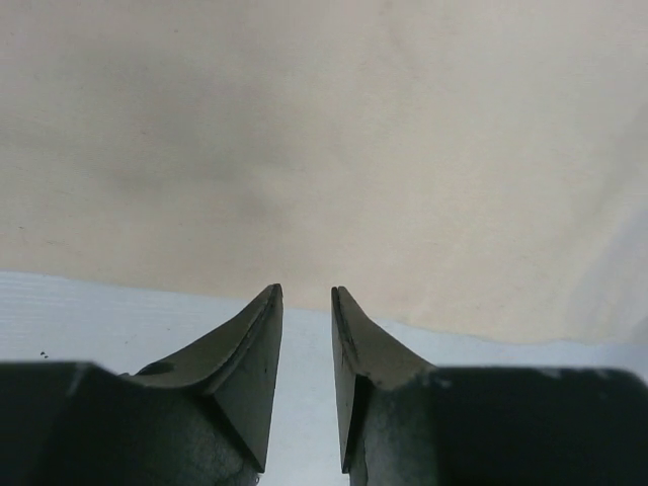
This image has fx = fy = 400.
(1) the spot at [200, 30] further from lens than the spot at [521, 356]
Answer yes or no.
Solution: No.
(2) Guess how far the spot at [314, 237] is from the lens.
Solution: 22.4 cm.
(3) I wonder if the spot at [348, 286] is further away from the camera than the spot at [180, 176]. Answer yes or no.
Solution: Yes.
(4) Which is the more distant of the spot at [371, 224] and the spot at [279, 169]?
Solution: The spot at [371, 224].
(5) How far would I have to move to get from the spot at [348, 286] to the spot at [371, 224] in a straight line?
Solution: 4.5 cm.
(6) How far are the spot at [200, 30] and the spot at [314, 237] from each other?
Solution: 11.4 cm.
